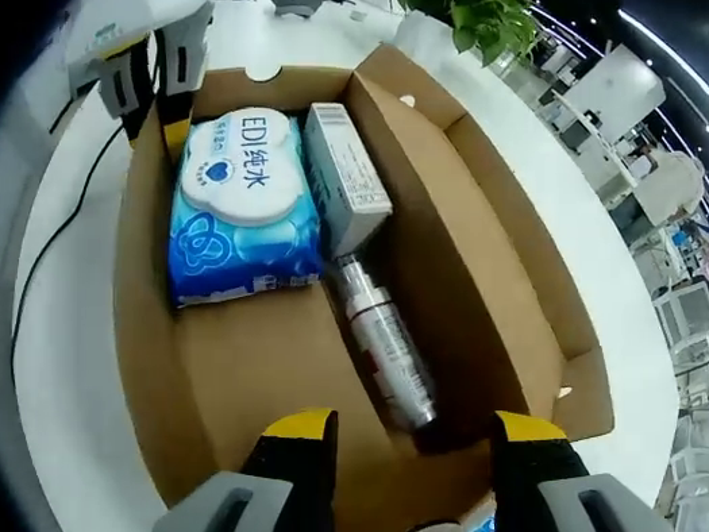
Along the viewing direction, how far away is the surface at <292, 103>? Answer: roughly 20.1 centimeters
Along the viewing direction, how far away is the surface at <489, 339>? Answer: roughly 12.1 centimeters
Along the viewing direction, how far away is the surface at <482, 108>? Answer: roughly 51.9 centimeters
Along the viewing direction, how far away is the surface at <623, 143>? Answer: roughly 293.5 centimeters
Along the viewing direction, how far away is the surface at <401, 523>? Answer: roughly 8.0 centimeters
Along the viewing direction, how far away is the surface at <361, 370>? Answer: roughly 17.7 centimeters
